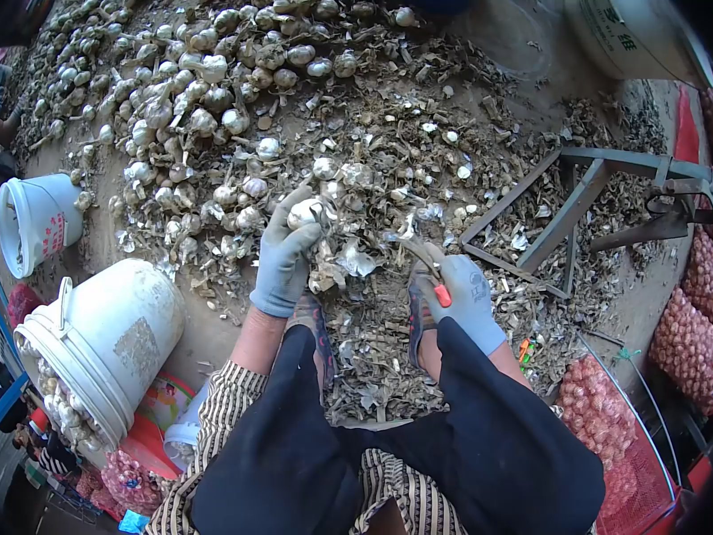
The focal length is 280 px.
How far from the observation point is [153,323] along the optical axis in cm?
45.0

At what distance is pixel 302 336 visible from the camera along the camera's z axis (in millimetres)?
366

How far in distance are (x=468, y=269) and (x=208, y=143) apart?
0.51 metres

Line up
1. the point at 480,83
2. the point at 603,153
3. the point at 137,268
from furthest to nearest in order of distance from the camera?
the point at 137,268
the point at 480,83
the point at 603,153

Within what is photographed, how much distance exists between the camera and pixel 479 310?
347 mm

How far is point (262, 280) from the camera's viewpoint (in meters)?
0.33

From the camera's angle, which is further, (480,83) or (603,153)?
(480,83)

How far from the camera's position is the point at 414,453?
0.30 m

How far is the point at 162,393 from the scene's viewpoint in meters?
0.61

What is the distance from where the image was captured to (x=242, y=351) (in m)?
0.32

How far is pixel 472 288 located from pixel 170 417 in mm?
804

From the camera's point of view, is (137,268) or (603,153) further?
(137,268)

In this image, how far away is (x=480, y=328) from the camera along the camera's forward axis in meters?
0.34

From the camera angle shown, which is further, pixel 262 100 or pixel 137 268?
pixel 137 268

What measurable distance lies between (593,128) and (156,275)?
3.550 feet

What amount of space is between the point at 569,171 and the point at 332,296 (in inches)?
23.22

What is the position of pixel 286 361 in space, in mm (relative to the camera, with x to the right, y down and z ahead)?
(-80, 108, 296)

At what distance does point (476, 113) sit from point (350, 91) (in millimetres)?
244

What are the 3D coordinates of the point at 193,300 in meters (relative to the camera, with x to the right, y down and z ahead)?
(-0.393, 0.079, 0.576)

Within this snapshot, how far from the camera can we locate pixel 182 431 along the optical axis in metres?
0.41

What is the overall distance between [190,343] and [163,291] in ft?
0.66

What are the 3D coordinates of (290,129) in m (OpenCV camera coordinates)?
(-0.117, -0.251, 0.443)

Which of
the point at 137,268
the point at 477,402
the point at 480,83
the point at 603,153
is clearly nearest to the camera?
the point at 477,402
